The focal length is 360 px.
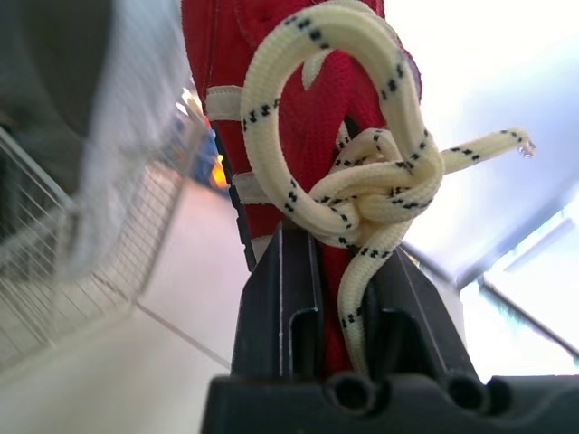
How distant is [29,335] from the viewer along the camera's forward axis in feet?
0.945

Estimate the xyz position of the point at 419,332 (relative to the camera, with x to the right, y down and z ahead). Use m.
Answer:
(0.021, 0.019, 0.057)

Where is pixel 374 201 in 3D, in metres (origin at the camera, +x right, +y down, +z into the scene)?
(0.015, -0.002, 0.062)

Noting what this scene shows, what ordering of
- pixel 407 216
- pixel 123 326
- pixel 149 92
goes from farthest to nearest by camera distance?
pixel 123 326 > pixel 149 92 > pixel 407 216

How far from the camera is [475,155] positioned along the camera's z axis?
0.061 m

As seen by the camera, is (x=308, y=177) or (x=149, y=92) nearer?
(x=308, y=177)

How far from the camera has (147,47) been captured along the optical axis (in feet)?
0.560

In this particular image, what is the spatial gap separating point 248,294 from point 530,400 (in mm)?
45

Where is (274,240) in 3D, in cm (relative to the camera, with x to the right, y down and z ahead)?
(-0.3, 0.5, 7.2)

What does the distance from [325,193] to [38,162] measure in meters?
0.189

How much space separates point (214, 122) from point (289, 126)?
0.030 m

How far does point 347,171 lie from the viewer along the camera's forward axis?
2.48 inches

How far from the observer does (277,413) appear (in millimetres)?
48

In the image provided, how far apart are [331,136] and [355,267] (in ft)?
0.087

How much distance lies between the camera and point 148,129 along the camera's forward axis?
216 mm

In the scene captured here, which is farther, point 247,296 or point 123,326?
point 123,326

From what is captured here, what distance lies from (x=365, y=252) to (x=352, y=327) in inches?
0.55

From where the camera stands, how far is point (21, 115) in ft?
0.552

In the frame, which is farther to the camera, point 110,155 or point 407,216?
point 110,155

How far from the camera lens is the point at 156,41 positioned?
0.171 meters

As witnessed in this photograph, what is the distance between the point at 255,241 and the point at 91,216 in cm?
17.1

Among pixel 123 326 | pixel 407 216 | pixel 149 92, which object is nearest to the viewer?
pixel 407 216

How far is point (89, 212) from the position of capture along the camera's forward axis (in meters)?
0.220
